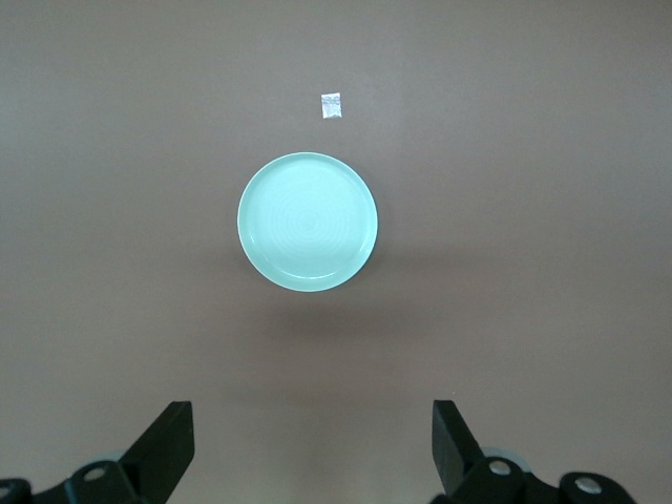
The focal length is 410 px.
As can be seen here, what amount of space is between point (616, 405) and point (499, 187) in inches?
14.65

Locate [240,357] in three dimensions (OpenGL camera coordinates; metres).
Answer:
(-0.143, -0.147, -0.592)

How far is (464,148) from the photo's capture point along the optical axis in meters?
0.52

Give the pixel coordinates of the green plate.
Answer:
[308, 223]

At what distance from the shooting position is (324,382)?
1.956 ft

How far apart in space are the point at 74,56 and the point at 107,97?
6.1 centimetres

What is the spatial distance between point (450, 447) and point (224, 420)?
0.57 meters

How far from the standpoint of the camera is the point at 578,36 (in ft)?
1.61

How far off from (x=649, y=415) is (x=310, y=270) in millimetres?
541

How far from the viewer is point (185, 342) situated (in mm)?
589

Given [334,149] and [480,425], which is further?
[480,425]

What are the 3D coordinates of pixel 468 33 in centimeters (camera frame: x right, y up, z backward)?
(15.8, 27.3, -49.3)

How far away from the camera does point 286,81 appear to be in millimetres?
510

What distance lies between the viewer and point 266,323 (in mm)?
580

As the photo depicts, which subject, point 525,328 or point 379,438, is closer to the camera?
point 525,328

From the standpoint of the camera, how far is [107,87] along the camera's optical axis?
1.695 feet

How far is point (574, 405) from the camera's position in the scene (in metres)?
0.59

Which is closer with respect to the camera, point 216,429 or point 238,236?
point 238,236
